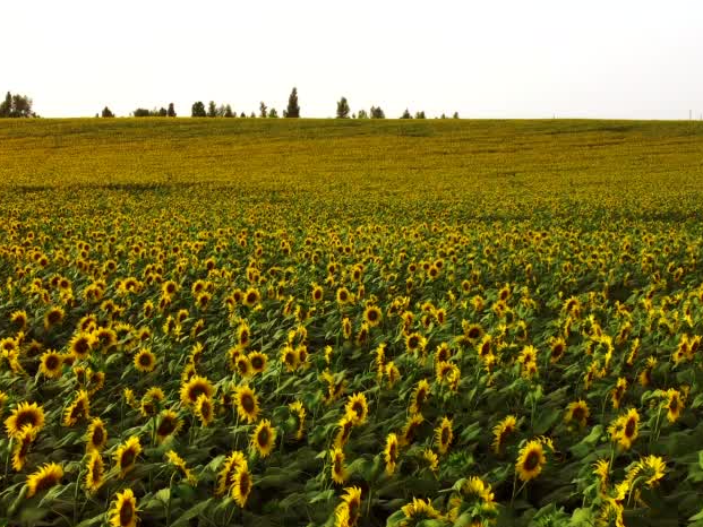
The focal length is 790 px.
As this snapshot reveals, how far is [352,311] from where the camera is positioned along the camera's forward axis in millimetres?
7622

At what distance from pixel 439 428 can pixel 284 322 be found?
330 centimetres

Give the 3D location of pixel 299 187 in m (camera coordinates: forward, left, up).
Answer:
(30.20, 1.96, 2.85)

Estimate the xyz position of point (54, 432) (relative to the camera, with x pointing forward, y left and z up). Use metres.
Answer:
(4.56, 1.72, -0.98)

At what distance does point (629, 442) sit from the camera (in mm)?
3747

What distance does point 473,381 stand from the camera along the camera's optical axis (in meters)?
5.24

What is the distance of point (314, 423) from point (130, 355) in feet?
6.83

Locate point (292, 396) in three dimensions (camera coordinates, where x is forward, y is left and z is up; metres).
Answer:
(5.08, 0.38, -0.86)

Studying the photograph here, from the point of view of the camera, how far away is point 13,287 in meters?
8.17

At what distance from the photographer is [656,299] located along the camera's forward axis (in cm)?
831

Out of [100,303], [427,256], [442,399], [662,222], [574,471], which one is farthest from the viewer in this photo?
[662,222]

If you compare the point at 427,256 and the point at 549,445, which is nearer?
the point at 549,445

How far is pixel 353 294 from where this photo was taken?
26.5 ft

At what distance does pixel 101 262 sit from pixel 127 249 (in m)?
1.70

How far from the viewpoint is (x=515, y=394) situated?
5.16 metres

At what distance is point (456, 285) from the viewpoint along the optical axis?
923 cm

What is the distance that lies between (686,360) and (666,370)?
16 cm

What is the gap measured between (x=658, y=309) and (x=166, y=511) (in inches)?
193

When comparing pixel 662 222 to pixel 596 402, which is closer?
pixel 596 402

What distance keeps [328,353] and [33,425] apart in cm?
218

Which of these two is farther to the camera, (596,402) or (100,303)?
(100,303)

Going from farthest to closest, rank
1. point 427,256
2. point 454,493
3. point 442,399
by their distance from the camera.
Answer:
point 427,256
point 442,399
point 454,493

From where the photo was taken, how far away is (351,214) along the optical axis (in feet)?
66.8
